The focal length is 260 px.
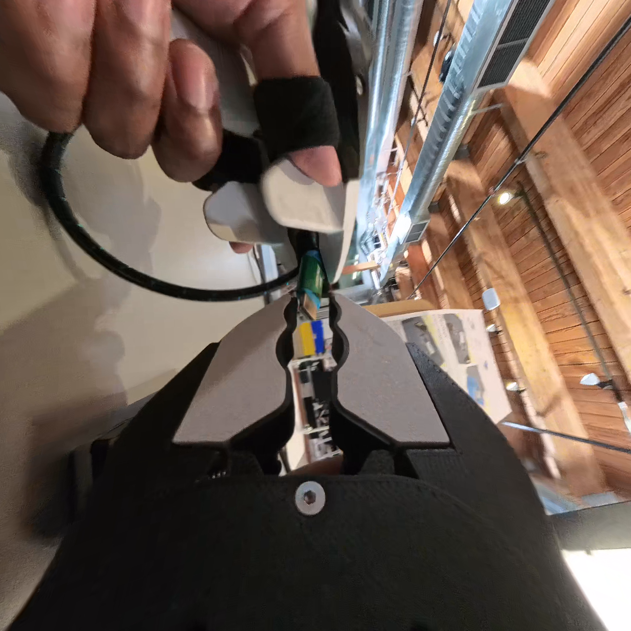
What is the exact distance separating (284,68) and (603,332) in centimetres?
362.4

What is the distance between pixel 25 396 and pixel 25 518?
0.131ft

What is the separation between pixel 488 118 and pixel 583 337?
2820mm

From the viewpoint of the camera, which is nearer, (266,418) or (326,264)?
(266,418)

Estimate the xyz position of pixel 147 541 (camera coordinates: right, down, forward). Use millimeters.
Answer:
(-28, 38, 45)

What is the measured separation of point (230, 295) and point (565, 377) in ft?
13.43

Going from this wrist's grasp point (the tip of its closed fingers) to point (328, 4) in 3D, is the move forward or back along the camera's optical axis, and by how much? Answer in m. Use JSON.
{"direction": "back", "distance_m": 0.041}

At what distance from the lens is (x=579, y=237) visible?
2.14 meters

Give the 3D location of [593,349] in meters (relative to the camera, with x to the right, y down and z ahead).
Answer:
(2.728, 0.334, 2.603)

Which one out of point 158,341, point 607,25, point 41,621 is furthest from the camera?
point 607,25

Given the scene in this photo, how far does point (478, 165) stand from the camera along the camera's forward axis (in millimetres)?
3716

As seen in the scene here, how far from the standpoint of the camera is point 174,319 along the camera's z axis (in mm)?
197

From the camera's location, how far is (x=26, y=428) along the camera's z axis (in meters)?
0.09

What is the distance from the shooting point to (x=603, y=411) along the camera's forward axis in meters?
2.63

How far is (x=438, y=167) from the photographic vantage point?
131.19 inches

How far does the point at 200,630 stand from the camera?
1.51 inches

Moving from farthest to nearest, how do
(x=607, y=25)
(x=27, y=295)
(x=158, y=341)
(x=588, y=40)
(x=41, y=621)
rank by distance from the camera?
(x=588, y=40) > (x=607, y=25) > (x=158, y=341) > (x=27, y=295) > (x=41, y=621)

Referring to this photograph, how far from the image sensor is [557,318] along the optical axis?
9.631 ft

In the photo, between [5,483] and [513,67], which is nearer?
[5,483]

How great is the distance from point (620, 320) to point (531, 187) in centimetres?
173.8

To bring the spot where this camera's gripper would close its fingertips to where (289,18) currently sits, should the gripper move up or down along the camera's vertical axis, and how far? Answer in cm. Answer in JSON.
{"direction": "up", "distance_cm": 8.8}

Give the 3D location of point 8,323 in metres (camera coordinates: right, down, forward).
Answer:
(-0.110, 0.003, 0.094)

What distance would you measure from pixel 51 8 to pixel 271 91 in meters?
0.06

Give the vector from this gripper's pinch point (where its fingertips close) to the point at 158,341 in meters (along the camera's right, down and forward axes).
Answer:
(-0.102, 0.025, 0.030)

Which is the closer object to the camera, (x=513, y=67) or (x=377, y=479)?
(x=377, y=479)

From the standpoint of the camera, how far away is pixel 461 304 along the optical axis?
4561 millimetres

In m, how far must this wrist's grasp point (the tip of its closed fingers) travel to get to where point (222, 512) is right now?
0.11
